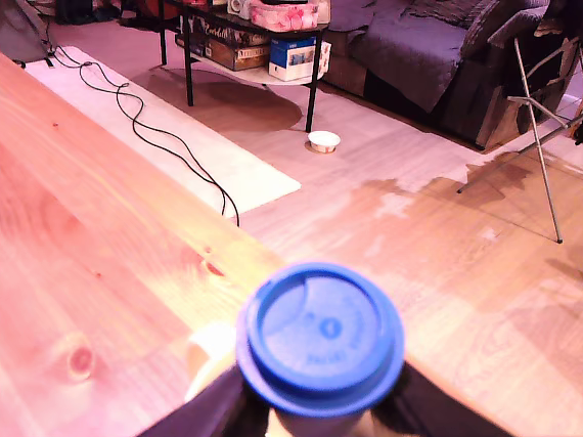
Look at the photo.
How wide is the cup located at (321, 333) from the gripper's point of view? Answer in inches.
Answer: The cup located at (321, 333): about 1.4 in.
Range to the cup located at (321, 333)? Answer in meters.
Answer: Looks like 0.095 m.
